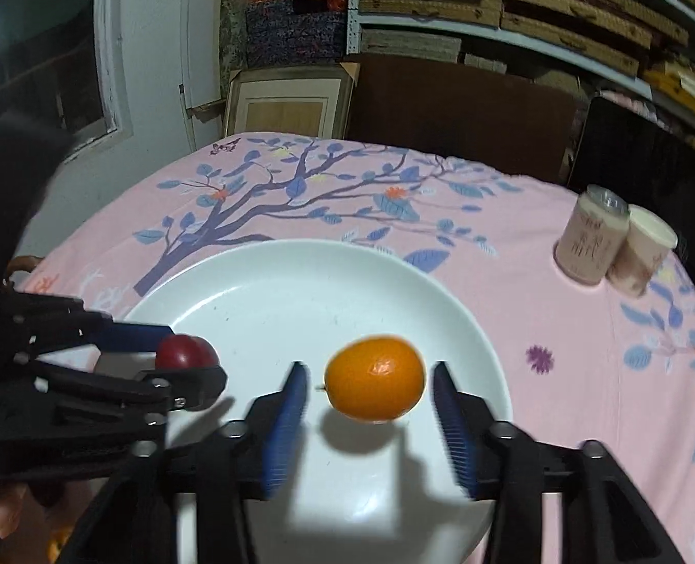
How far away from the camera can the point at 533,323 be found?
23.0 cm

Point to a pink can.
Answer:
(592, 240)

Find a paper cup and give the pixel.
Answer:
(645,248)

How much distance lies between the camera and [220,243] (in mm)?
302

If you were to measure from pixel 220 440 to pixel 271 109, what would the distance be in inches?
55.61

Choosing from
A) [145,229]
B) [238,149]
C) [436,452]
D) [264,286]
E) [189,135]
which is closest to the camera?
[436,452]

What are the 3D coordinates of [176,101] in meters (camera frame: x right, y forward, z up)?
(-0.772, 1.092, 0.802)

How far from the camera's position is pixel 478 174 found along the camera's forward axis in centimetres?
42.3

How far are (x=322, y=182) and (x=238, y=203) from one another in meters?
0.11

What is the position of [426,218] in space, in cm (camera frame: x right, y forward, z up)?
(8.5, 33.4, 7.0)

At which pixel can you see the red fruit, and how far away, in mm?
(184, 352), 134 mm

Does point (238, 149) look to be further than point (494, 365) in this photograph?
Yes

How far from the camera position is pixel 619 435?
0.14m

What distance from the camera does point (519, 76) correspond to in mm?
866

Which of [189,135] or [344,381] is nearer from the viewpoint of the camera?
[344,381]

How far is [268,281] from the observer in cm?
24.2

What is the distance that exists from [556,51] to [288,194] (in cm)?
108.3

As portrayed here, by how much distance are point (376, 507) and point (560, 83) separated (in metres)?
1.32

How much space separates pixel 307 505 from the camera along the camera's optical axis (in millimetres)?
133

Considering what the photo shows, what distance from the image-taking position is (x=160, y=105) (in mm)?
1033

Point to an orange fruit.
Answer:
[376,378]
